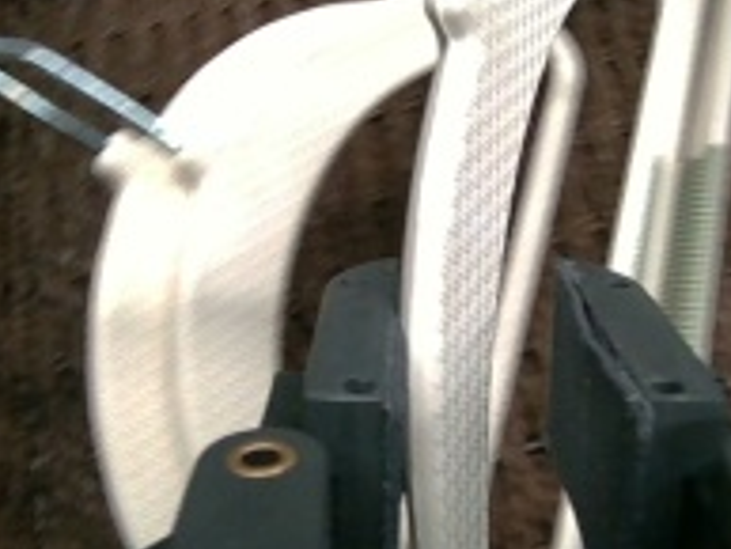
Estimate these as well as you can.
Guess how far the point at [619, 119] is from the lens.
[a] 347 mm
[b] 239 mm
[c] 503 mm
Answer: b
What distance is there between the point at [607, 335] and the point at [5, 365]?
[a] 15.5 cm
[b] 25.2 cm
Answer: a
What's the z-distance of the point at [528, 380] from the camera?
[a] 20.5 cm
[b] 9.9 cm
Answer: a
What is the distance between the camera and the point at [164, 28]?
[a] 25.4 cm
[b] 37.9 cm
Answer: a
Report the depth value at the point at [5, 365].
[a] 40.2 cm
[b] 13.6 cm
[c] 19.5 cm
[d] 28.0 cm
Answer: c
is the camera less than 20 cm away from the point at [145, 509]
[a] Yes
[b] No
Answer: a
